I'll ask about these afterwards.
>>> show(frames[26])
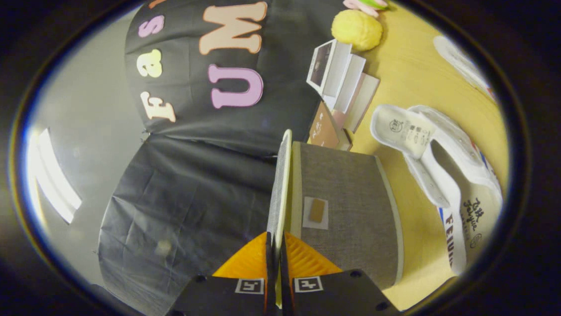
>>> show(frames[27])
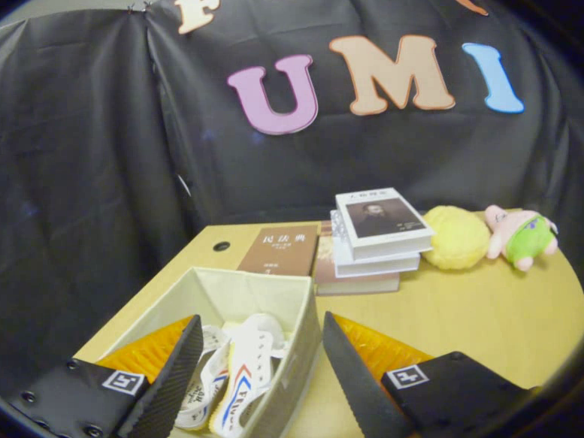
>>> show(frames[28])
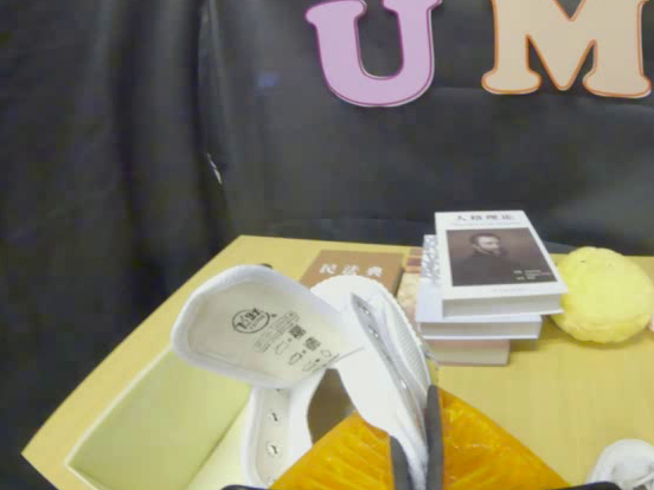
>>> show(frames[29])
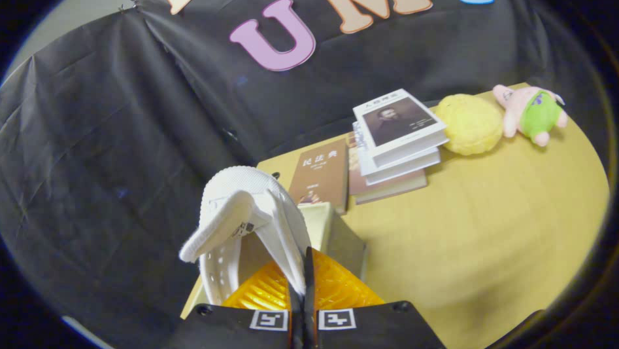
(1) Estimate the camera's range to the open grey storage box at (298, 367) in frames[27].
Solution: The open grey storage box at (298, 367) in frames[27] sits about 21.9 centimeters away.
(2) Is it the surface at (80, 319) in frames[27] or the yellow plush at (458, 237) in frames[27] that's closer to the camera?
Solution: The yellow plush at (458, 237) in frames[27].
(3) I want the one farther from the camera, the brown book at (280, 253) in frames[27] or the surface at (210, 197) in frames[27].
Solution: The surface at (210, 197) in frames[27] is the more distant one.
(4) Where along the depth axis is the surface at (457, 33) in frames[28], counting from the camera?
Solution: Looks like 69.0 centimeters.
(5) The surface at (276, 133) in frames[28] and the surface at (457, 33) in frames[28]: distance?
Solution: ~55.4 centimeters
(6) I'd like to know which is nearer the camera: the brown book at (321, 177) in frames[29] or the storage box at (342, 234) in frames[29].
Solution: The storage box is closer.
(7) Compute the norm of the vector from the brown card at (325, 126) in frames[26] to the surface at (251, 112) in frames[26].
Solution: I get 60.1 centimeters.
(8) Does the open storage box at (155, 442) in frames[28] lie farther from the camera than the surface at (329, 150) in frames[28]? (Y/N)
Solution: N
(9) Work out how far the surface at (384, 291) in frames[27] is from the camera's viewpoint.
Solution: I'd estimate 43.9 centimeters.
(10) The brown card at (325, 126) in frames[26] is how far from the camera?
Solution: Somewhere near 49.2 centimeters.
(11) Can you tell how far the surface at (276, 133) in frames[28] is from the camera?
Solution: Roughly 102.4 centimeters from the viewpoint.
